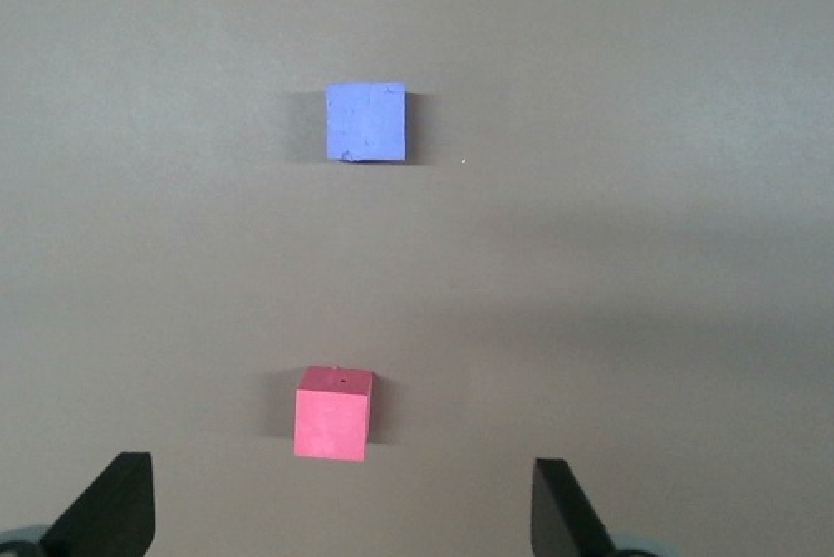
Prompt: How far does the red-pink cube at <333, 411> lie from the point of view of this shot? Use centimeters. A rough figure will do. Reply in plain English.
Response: Approximately 54 cm.

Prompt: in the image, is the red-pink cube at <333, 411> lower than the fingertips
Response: No.

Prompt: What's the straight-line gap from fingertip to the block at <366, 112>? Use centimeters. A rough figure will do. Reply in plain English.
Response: It's 38 cm.

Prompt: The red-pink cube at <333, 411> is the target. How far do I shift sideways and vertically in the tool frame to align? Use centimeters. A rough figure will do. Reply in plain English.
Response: You'd move 3 cm left and 10 cm down.

